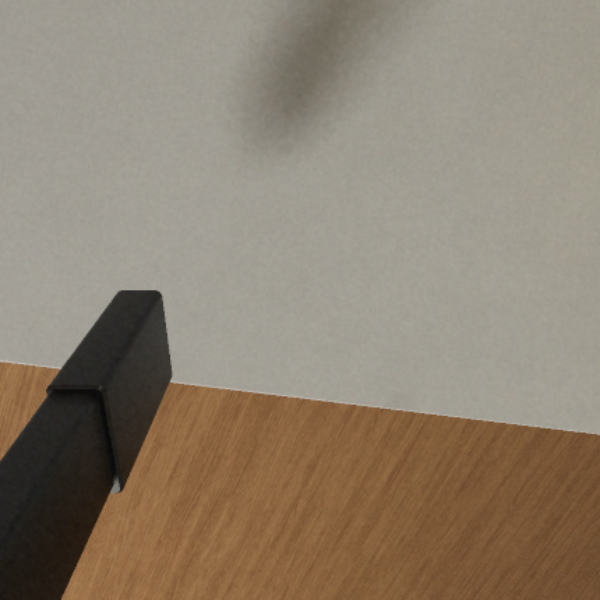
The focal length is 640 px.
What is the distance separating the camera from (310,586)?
4.558ft

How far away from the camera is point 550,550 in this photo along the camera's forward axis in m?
1.636

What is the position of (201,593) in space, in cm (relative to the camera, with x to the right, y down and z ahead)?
(-19.2, 57.6, 128.6)

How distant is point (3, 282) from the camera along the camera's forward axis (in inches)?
6.12

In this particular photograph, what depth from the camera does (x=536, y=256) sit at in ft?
0.666

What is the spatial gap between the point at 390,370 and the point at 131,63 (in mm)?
122

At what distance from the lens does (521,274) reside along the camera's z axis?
0.205m

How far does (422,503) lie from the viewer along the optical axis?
53.34 inches

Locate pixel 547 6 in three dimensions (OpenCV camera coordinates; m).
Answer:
(0.063, -0.074, 0.159)

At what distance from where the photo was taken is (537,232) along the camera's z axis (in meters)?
0.198

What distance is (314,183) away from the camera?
0.166 m

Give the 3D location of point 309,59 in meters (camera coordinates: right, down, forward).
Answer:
(0.002, -0.056, 0.148)

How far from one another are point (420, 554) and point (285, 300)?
1.426 metres

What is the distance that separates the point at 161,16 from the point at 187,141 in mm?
28

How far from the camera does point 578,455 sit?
4.743 ft
